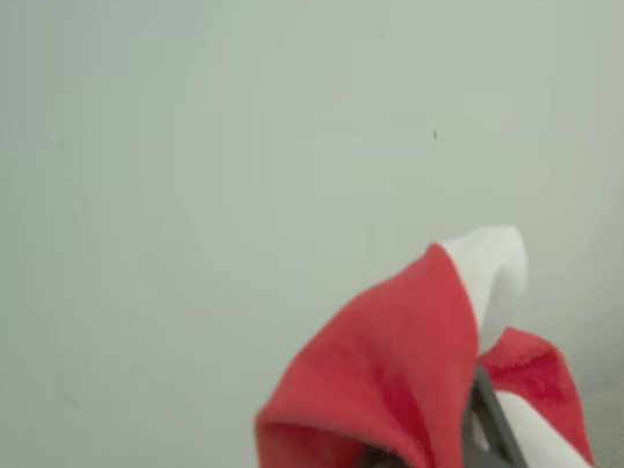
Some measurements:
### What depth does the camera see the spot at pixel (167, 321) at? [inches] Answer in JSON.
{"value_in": 24.1}

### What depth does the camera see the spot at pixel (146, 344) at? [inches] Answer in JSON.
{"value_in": 23.9}

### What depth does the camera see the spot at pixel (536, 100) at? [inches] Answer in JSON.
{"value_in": 27.7}

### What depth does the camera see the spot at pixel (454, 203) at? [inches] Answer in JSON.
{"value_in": 27.6}

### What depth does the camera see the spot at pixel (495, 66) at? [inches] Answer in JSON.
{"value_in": 26.5}

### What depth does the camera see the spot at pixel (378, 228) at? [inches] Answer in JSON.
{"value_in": 26.4}

